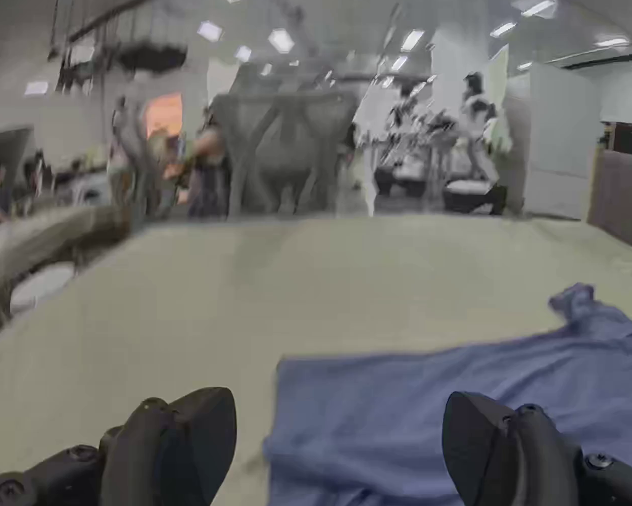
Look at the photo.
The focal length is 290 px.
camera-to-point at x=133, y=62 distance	4.706 m.
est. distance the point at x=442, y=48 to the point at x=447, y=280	6.173 m.
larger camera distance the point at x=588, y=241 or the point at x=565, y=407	The point at x=588, y=241.
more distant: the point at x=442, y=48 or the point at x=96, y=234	The point at x=442, y=48.
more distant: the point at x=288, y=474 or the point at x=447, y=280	The point at x=447, y=280.
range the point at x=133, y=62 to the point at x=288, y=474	7.536 m.
